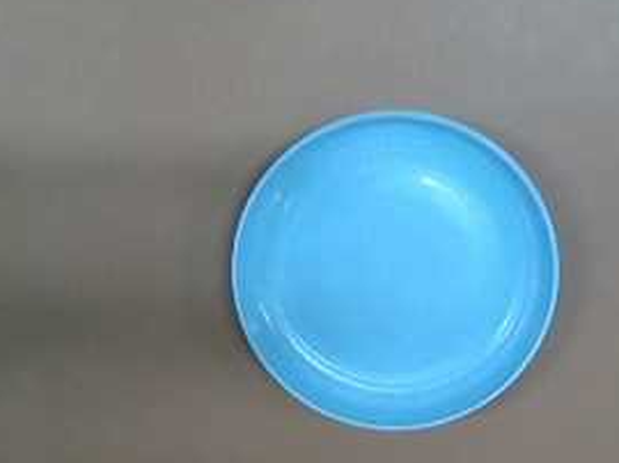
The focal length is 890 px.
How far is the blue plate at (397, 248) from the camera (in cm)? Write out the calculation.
True size: about 19.7 cm
Edges: (232, 271), (558, 271)
Size in the image = 558 - 232 = 326 px
Depth = focal length * true size / size in the image = 890 * 19.7 / 326 = 53.8 cm
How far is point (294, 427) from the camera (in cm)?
57.6
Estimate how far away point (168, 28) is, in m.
0.532
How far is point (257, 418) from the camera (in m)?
0.575
